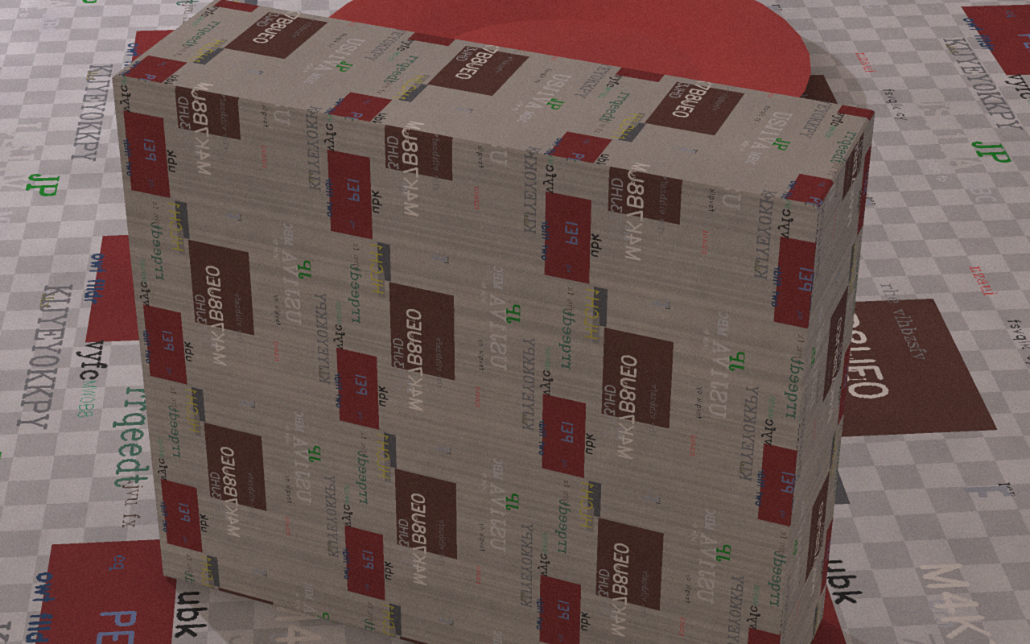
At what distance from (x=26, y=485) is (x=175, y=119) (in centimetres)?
19.4

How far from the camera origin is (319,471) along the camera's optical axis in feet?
2.12

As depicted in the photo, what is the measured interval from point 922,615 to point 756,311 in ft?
0.56

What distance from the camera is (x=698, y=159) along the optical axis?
0.56 meters

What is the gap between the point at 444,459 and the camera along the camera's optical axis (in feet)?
2.05

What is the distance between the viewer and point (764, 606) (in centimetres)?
60.8

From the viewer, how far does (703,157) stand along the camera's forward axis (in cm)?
56.1

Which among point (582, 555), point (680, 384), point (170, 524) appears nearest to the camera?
point (680, 384)

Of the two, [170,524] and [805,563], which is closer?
[805,563]

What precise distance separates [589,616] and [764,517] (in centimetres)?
7.2

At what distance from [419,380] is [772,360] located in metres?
0.11

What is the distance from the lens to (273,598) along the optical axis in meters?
0.68

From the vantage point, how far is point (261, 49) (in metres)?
0.62

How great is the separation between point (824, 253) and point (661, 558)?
11.0 cm

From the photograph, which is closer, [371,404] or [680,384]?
[680,384]

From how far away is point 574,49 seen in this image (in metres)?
1.04

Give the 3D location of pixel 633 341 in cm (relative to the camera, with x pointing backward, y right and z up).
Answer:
(-58.0, 3.2, -0.5)

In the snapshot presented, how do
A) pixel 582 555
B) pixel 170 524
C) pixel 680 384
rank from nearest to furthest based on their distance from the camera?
pixel 680 384 → pixel 582 555 → pixel 170 524

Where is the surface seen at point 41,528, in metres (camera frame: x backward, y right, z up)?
(-0.719, -0.160, -0.070)

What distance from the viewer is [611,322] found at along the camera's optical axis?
579mm

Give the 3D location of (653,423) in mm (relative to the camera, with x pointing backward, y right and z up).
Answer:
(-591, 39, -28)
